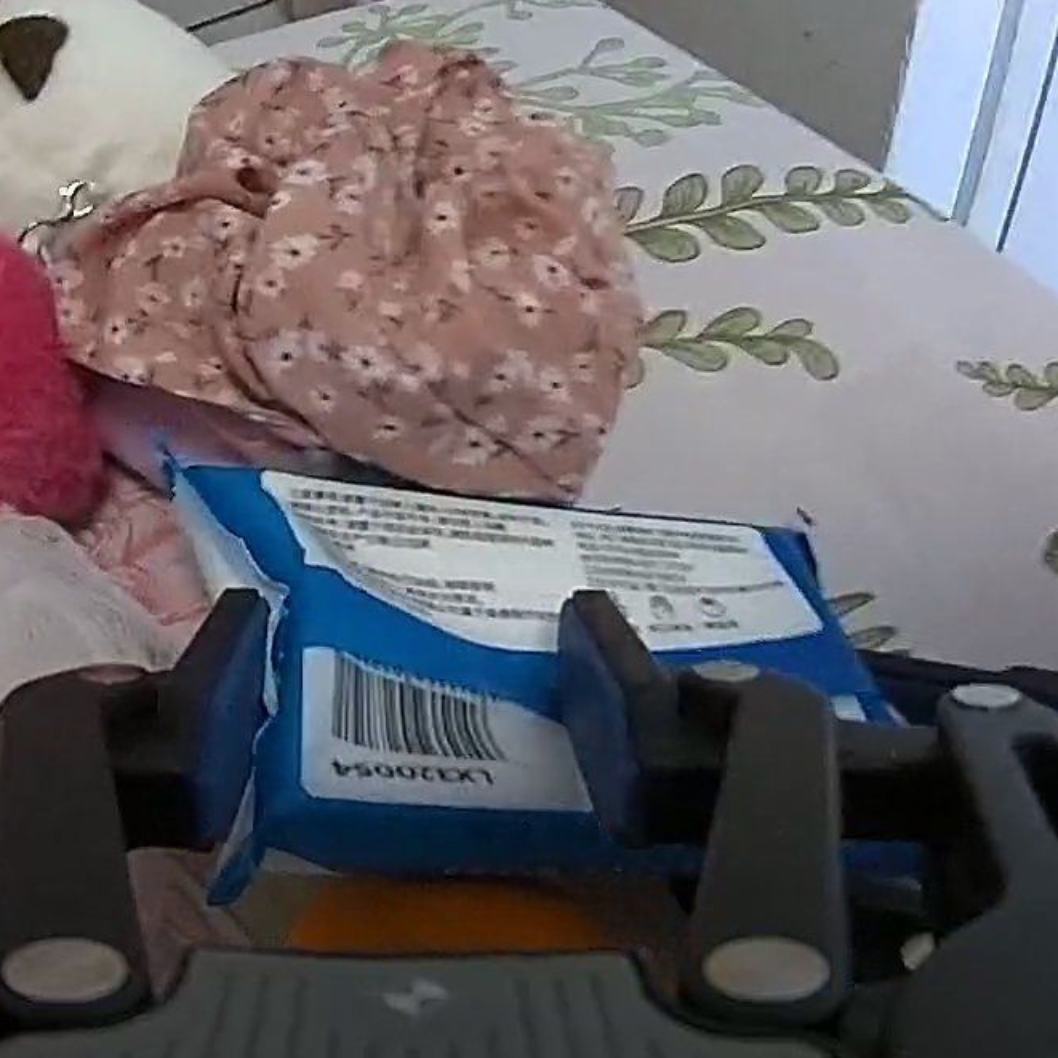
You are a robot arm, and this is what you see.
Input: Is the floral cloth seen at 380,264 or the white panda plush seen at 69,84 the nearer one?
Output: the floral cloth
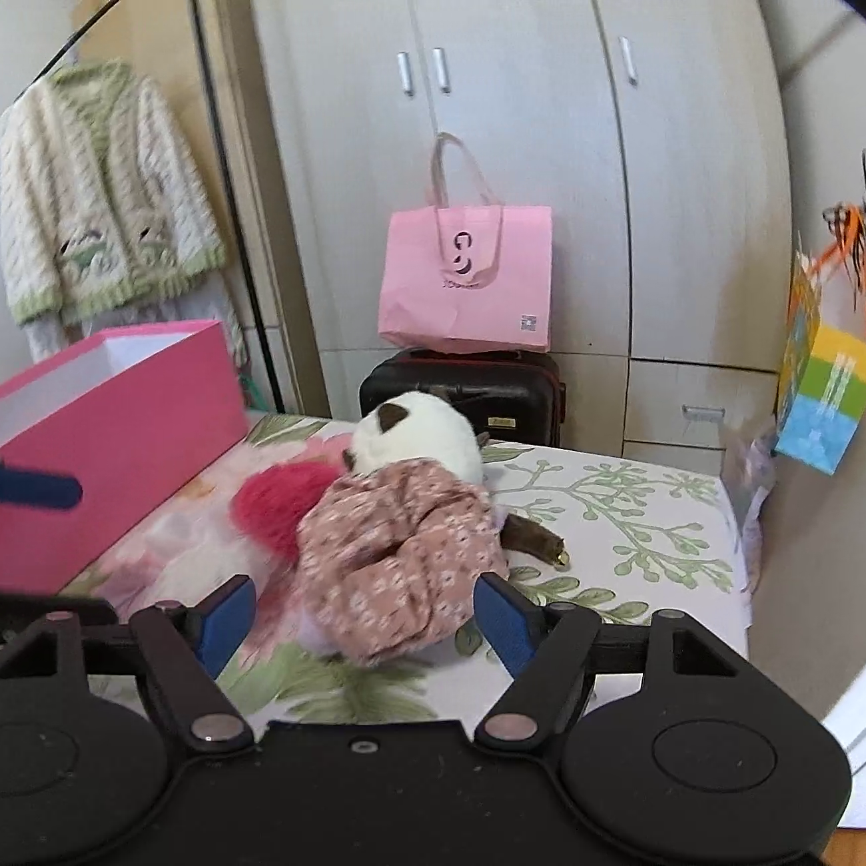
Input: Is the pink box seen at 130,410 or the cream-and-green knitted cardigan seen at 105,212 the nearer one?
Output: the pink box
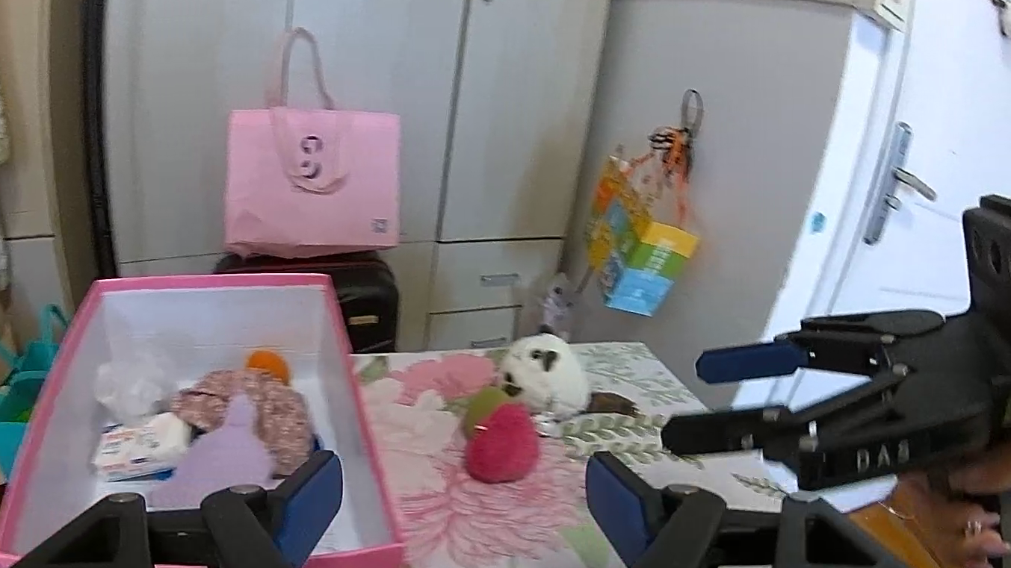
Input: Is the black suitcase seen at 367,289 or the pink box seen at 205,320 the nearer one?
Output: the pink box
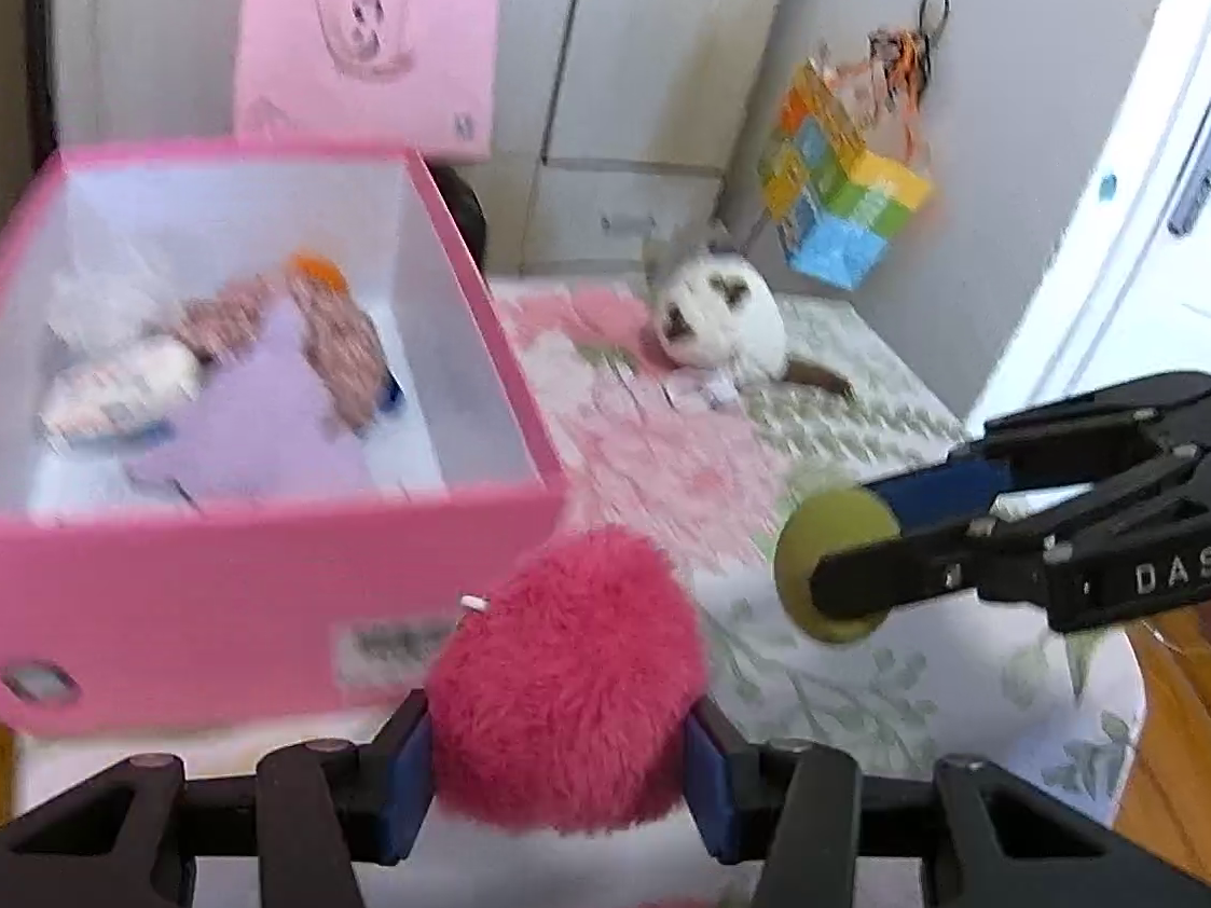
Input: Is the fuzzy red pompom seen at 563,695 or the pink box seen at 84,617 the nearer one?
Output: the fuzzy red pompom
